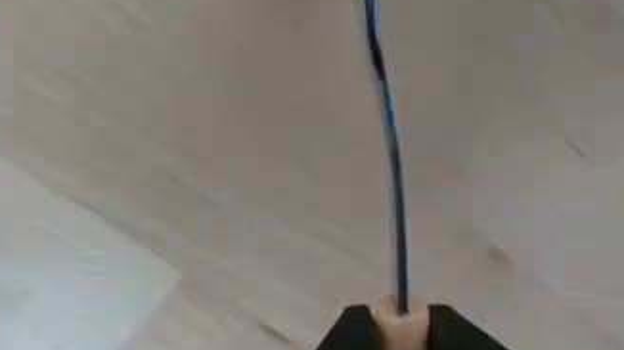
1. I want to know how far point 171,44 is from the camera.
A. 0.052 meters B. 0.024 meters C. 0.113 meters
C.
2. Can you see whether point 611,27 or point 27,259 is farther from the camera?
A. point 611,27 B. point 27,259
B.
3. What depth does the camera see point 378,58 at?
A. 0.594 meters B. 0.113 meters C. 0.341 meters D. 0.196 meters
B.
